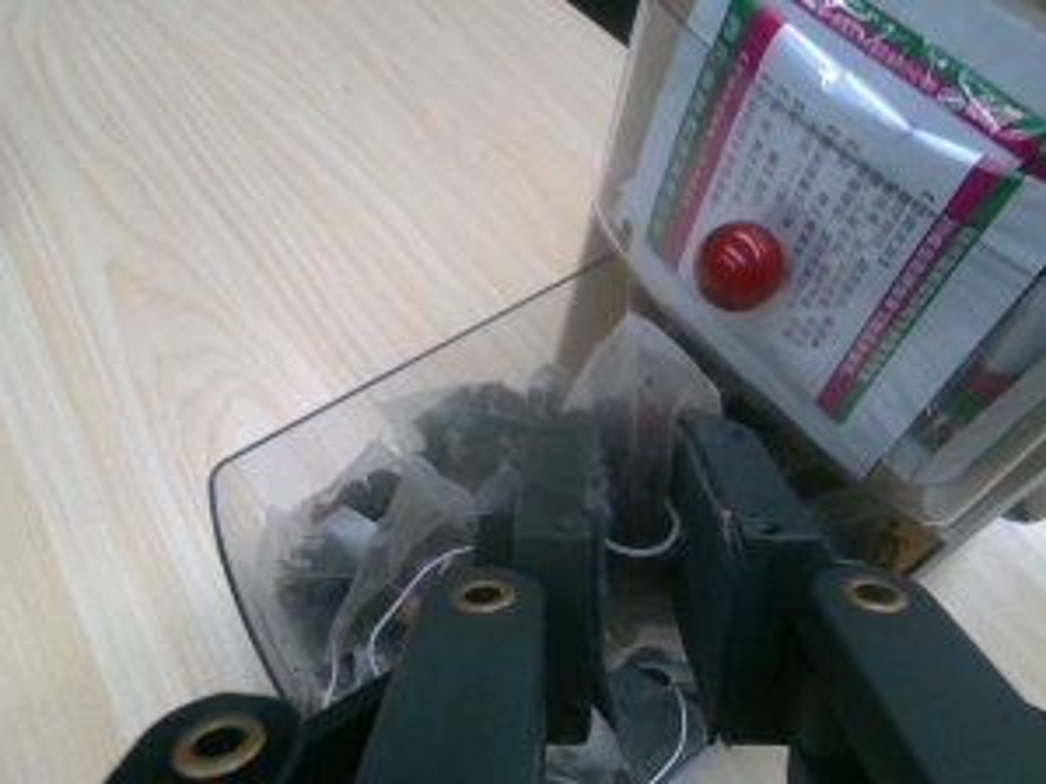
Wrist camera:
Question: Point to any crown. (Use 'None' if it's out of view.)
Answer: None

Question: What gripper opening do I need for the red knob (cm)? Number only. (Use 'None' if it's out of view.)
Answer: 1.7

Question: Can you see the drawer?
Answer: Yes.

